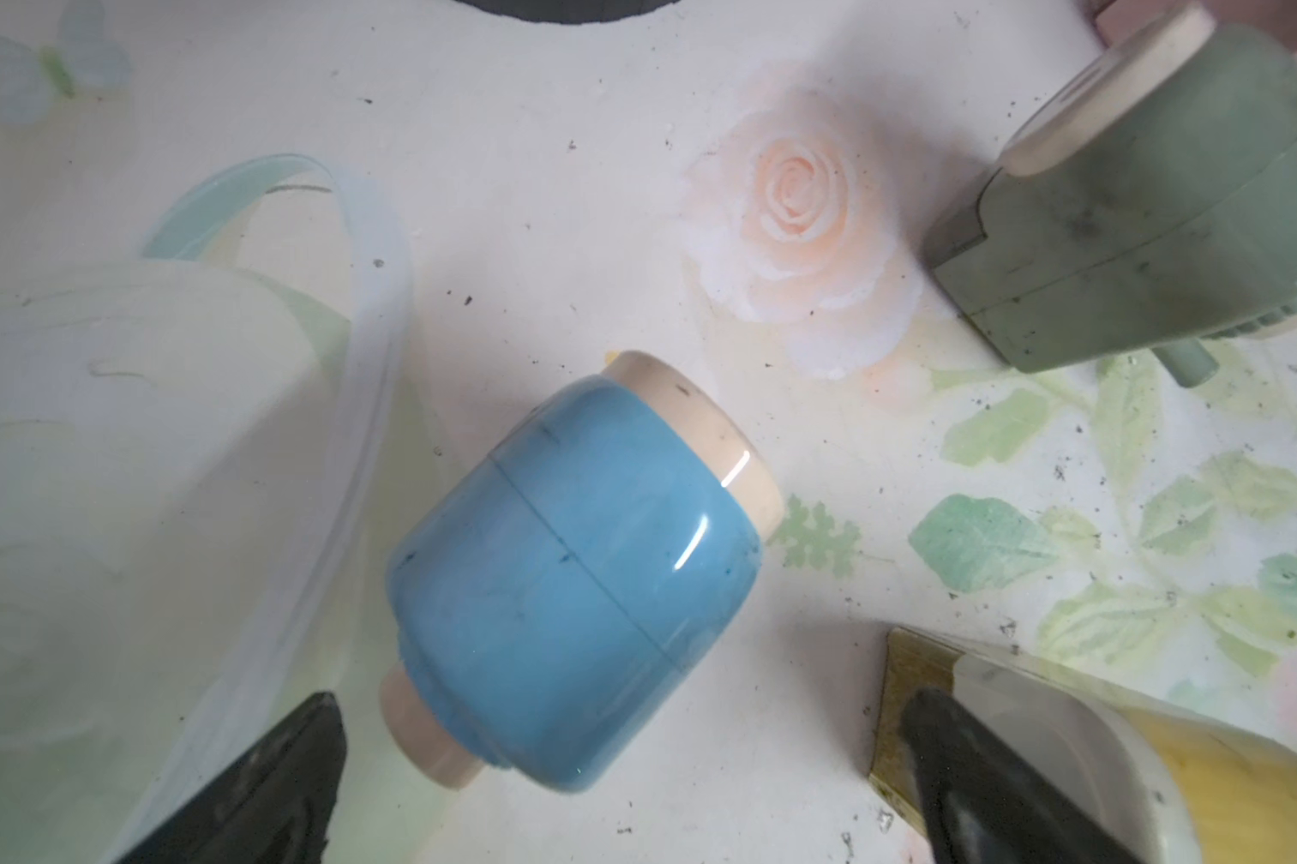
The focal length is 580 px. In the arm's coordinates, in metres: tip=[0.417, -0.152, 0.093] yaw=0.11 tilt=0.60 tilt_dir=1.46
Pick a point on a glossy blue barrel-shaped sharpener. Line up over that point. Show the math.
Glossy blue barrel-shaped sharpener: at (577, 571)
Spot straight below the gripper: (629, 715)
Gap right in the picture ≈ -0.010 m
Gap up in the picture ≈ 0.024 m
Picture right, in the arm's axes = (cos(yaw), sin(yaw)) = (cos(0.11), sin(0.11)) = (0.994, 0.110)
Picture up, in the arm's axes = (-sin(yaw), cos(yaw)) = (-0.110, 0.994)
Move = gap right × picture right + gap up × picture up = -0.010 × (0.994, 0.110) + 0.024 × (-0.110, 0.994) = (-0.013, 0.023) m
Goal = tip + move = (0.417, -0.152) + (-0.013, 0.023) = (0.404, -0.129) m
Length of the move = √((-0.013)² + 0.023²) = 0.026 m
Lined up already (within 0.02 m)? 0.026 ≥ 0.02, so no
